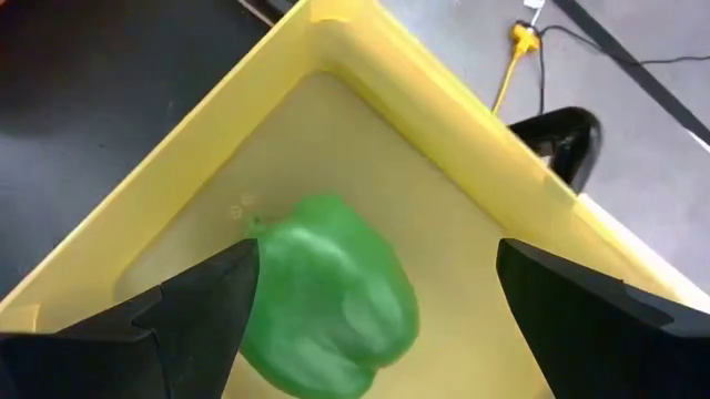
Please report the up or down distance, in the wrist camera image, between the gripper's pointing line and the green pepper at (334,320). Down: 31 mm
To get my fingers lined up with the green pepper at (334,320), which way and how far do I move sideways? Left: 17 mm
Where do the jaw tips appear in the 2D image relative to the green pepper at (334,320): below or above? Above
